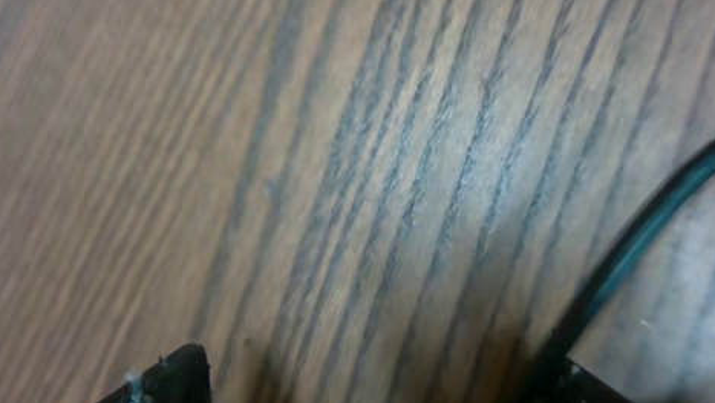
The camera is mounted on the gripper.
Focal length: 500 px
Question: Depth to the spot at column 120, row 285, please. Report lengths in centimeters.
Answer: 13.3

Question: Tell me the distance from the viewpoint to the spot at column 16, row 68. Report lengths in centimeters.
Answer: 15.5

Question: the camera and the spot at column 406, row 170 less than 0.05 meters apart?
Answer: nope

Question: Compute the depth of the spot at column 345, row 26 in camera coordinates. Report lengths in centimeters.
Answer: 12.3

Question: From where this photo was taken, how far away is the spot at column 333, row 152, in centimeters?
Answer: 12.0

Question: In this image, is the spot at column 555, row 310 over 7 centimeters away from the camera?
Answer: yep

